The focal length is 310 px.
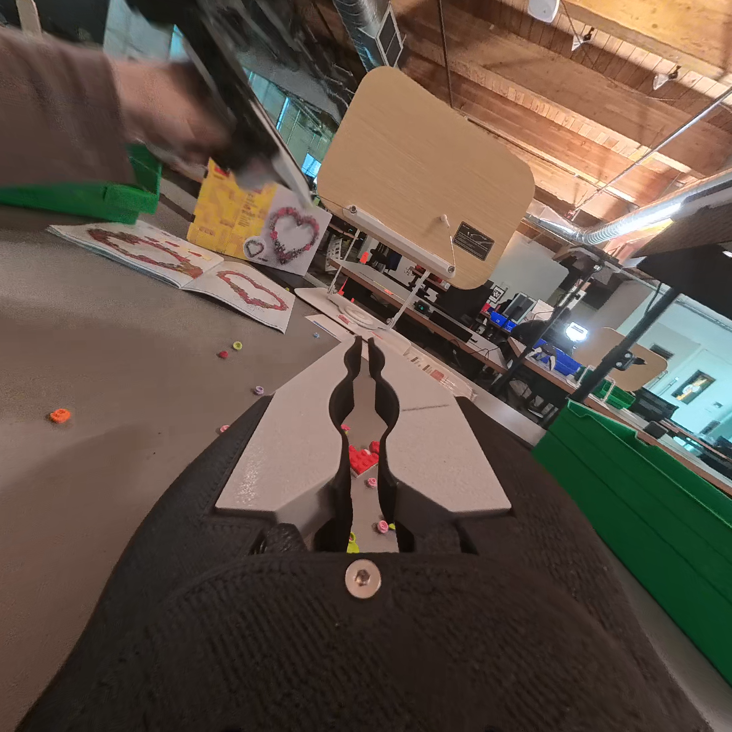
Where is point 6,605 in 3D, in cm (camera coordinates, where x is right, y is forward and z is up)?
(-12.2, 10.4, -8.1)

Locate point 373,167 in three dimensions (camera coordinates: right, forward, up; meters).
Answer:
(0.012, 0.498, 0.321)

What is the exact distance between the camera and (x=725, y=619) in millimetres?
263

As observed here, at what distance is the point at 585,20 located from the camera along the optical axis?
8.157 feet

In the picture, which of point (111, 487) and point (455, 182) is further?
point (455, 182)

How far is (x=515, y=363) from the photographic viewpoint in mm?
1595

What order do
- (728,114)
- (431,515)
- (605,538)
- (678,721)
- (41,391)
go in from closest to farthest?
1. (678,721)
2. (431,515)
3. (41,391)
4. (605,538)
5. (728,114)

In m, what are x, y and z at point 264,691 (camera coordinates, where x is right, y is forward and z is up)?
(-0.013, 0.039, -0.042)

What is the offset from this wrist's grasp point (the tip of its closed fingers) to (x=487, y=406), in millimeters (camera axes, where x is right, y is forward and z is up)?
(227, 418, -88)

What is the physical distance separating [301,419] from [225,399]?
0.176m

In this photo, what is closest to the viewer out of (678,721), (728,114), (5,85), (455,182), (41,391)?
(678,721)

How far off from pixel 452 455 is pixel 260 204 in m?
0.557

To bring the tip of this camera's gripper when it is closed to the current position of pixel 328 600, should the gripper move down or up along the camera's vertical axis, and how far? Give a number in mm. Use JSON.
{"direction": "down", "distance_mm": 50}

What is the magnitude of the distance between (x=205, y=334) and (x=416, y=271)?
3.970m

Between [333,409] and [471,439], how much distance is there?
0.041 metres

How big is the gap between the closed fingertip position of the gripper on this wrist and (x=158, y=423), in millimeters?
143

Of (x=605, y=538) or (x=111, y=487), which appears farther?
(x=605, y=538)

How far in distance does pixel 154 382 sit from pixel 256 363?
96 millimetres

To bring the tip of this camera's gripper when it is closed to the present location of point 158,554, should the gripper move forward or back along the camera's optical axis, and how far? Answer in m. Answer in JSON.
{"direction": "back", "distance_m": 0.096}

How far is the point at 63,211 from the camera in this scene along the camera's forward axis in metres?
0.352

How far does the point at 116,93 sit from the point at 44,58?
0.037 meters

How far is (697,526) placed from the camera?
289 millimetres

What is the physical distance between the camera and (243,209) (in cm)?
49.7

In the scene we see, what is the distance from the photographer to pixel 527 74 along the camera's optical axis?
352.2cm

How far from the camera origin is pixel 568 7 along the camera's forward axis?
8.012 feet

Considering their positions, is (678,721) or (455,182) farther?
(455,182)

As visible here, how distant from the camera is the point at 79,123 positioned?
22.1 centimetres
